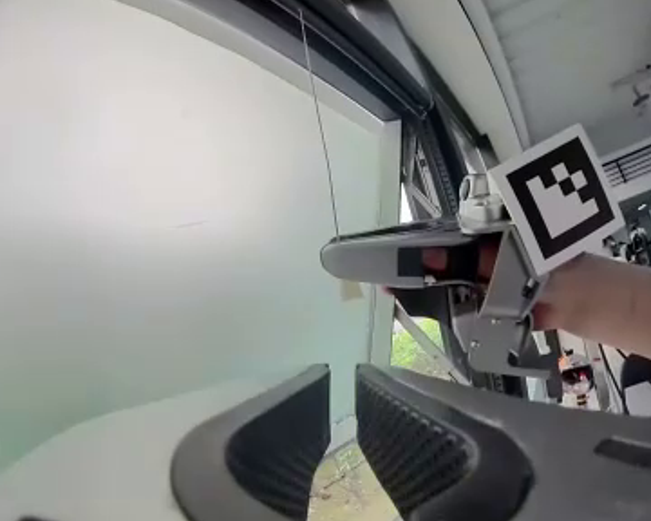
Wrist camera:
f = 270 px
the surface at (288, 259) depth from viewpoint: 463 millimetres
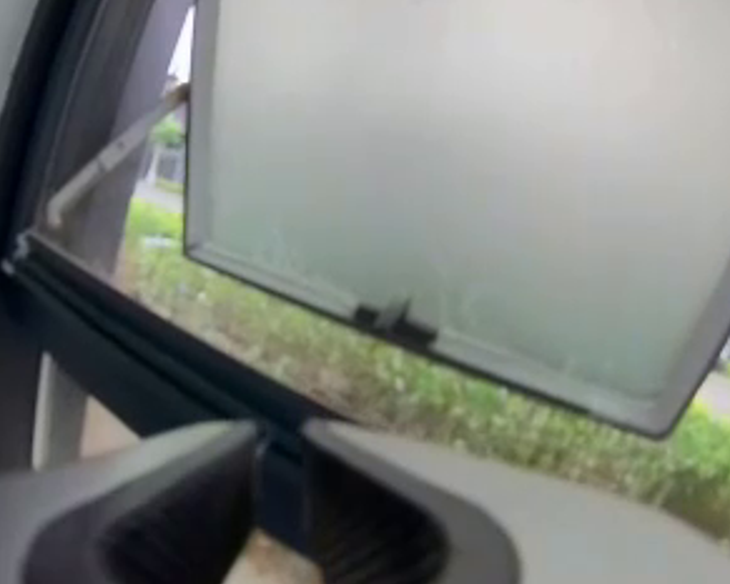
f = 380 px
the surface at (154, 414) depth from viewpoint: 284 millimetres
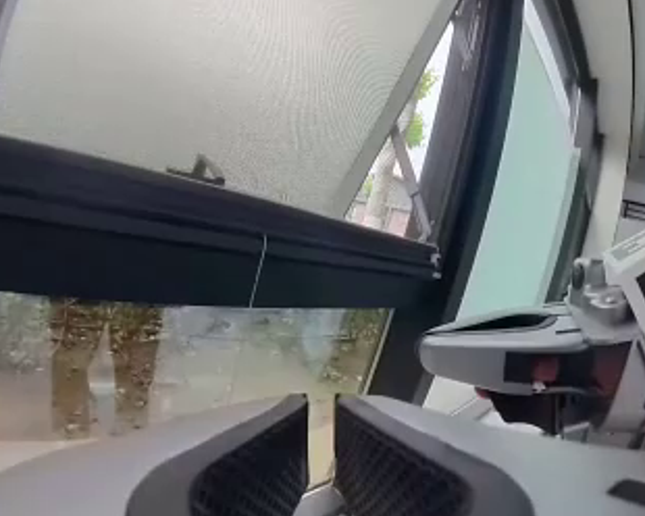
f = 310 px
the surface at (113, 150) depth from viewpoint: 474 millimetres
